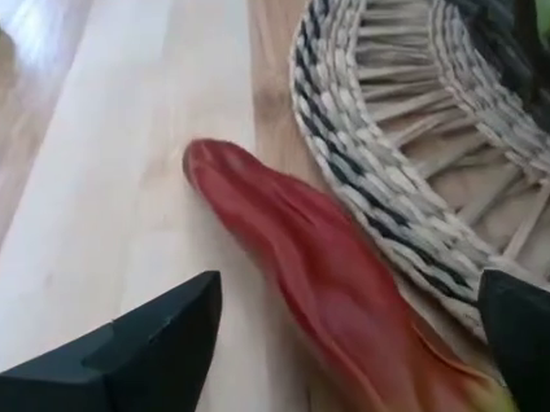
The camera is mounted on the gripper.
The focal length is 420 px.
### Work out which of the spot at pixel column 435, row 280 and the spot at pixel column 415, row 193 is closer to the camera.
The spot at pixel column 435, row 280.

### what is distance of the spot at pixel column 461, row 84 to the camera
17.8 centimetres.

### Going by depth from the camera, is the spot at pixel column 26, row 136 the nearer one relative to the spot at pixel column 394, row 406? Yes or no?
No.

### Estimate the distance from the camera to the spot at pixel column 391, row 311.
9.7 centimetres.

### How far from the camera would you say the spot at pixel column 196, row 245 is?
14.7 centimetres.

